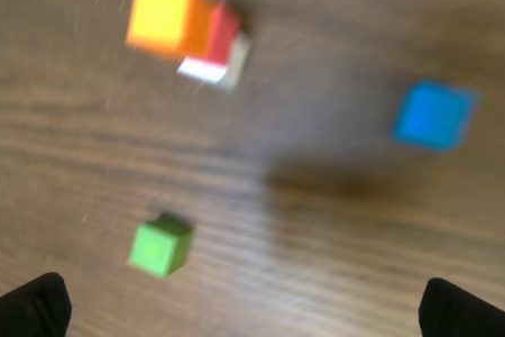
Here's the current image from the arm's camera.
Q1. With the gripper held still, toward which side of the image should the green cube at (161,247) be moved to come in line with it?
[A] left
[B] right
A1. B

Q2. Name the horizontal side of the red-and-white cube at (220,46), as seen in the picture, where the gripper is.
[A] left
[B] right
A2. B

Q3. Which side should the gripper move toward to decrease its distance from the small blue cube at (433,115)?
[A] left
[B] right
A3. B

